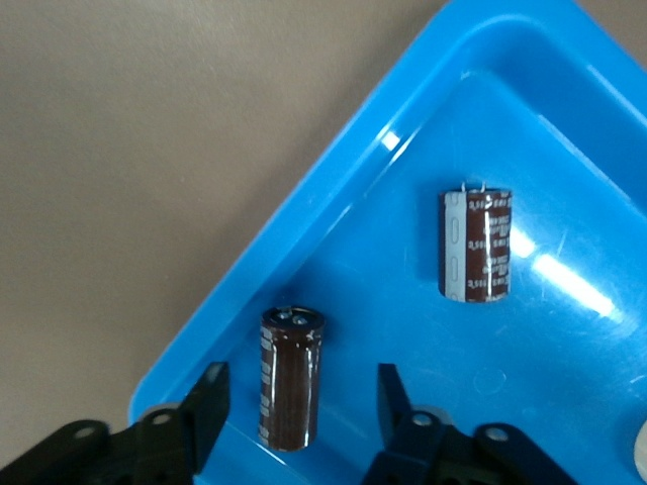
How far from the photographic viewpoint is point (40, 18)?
0.175m

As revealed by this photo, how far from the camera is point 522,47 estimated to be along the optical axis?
0.498 ft

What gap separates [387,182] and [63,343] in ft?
0.617

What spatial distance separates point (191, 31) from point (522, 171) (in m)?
0.162

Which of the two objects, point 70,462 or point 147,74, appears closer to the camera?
point 70,462

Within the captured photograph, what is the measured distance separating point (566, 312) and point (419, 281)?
2.94 inches

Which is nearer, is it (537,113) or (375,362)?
(537,113)

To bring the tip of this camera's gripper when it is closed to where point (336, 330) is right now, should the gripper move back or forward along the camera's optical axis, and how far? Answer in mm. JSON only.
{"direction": "forward", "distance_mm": 33}

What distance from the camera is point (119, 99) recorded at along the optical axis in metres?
0.180

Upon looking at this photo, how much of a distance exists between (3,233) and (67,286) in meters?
0.040

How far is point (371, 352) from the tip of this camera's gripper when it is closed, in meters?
0.049

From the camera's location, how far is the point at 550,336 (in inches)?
7.64

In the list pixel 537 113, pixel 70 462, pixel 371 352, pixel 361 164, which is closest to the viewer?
pixel 70 462

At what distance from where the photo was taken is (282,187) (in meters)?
0.186

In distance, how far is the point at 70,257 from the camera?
0.196m

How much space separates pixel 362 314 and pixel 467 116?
0.104 m

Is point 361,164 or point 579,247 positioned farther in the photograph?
point 579,247

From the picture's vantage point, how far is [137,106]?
0.181 meters

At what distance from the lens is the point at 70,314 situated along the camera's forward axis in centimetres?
20.3

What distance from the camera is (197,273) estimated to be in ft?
0.643

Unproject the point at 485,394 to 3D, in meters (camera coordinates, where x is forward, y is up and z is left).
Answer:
(0.202, -0.077, -0.082)

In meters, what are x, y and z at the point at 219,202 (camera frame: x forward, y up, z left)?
(0.188, 0.021, 0.051)

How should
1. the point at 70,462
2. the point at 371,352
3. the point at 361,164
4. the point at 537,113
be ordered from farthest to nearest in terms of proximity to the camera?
the point at 371,352, the point at 537,113, the point at 361,164, the point at 70,462

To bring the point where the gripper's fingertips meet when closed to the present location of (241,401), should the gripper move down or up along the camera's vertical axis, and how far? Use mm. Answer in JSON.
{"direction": "down", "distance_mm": 20}

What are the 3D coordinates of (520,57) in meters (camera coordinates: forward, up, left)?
(0.155, 0.076, -0.077)

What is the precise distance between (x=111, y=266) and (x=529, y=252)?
8.09 inches

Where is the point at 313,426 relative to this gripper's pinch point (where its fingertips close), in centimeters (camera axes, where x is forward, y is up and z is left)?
(2.0, -2.3, -0.4)
